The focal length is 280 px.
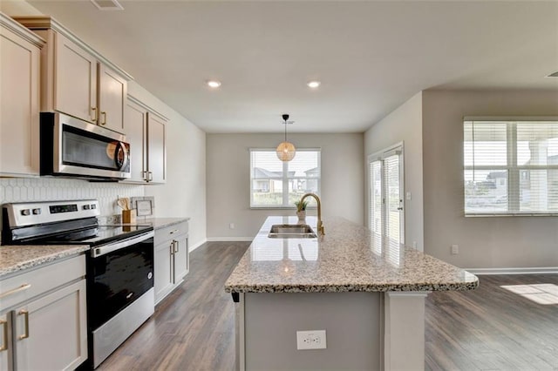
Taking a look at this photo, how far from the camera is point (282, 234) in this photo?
2371 mm

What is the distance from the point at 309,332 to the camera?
3.82 feet

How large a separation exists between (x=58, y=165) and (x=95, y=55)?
96 cm

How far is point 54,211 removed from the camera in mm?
2156

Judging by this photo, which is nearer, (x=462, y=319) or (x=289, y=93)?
(x=462, y=319)

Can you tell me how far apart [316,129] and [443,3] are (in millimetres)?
4275

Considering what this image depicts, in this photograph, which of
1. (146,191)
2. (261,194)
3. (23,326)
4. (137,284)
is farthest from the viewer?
(261,194)

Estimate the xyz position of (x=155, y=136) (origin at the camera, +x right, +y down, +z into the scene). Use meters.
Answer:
(-1.51, -0.60, 3.48)

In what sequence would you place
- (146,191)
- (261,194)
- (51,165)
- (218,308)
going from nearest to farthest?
(51,165)
(218,308)
(146,191)
(261,194)

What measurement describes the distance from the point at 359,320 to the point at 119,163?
2.34m

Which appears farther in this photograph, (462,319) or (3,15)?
(462,319)

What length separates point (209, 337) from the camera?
2314 mm

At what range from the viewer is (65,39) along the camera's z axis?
6.23ft

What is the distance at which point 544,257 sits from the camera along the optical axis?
3.98 meters

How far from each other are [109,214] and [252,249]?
7.07ft

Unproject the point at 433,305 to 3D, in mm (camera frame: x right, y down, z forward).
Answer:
(1589, 1231, 2920)

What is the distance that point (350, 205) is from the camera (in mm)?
6746

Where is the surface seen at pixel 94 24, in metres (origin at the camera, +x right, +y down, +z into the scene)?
(-1.48, -1.29, 2.28)

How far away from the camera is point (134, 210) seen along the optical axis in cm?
338

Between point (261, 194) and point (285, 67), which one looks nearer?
point (285, 67)

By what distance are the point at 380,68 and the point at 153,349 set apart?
11.3 ft

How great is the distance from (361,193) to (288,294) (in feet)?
19.4

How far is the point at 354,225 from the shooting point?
266 cm
